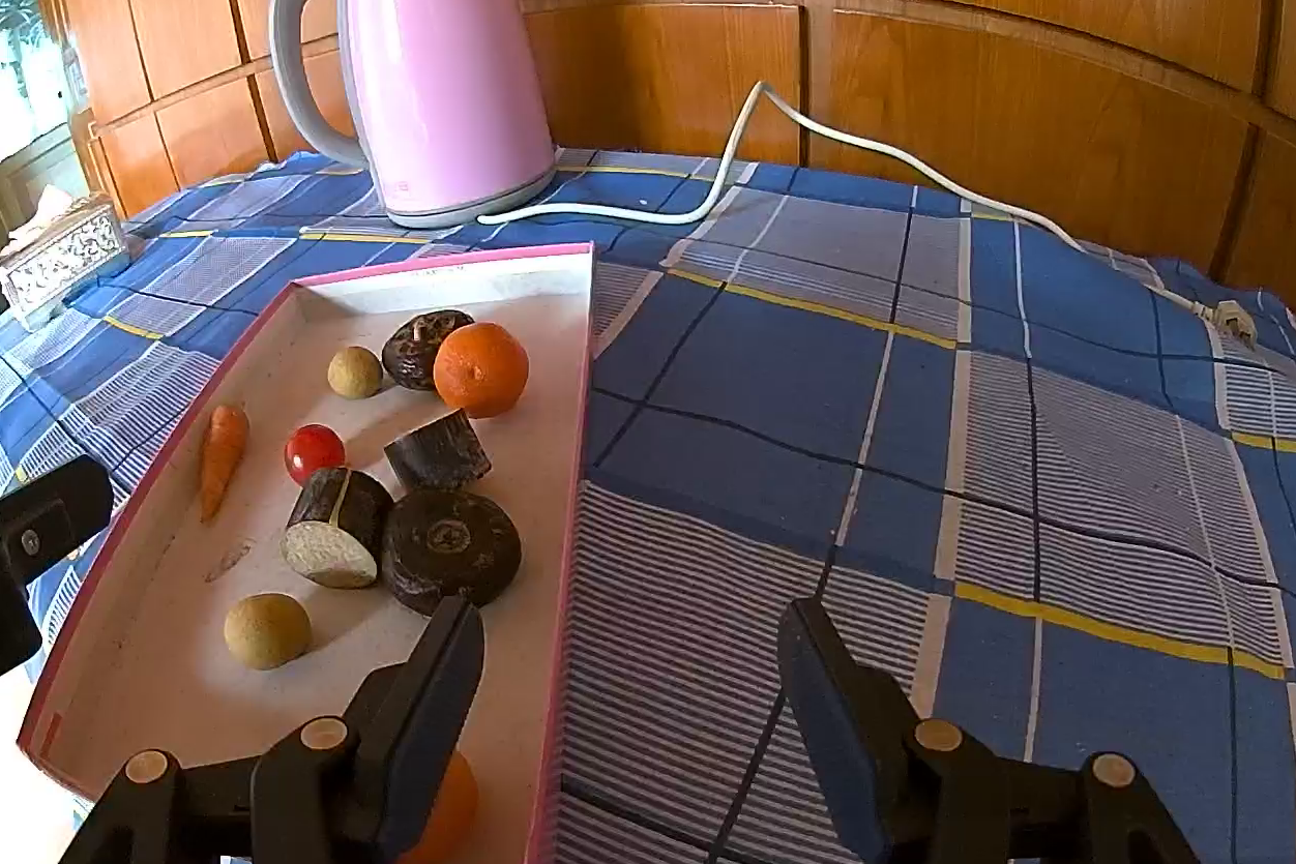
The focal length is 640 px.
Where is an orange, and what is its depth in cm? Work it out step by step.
Position in the image: (478, 373)
Opposite edges: (439, 349), (523, 389)
Span in pixels = √((523 − 439)² + (389 − 349)²) = 93 px
Actual span ≈ 3.8 cm
Depth = focal length × actual span ÷ span in pixels = 640 × 3.8 ÷ 93 = 26.2 cm
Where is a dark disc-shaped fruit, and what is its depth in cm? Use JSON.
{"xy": [444, 540], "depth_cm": 18.8}
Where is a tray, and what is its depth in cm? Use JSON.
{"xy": [139, 672], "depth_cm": 17.4}
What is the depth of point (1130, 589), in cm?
18.1
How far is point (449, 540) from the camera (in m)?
0.188
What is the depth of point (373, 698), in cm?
8.2
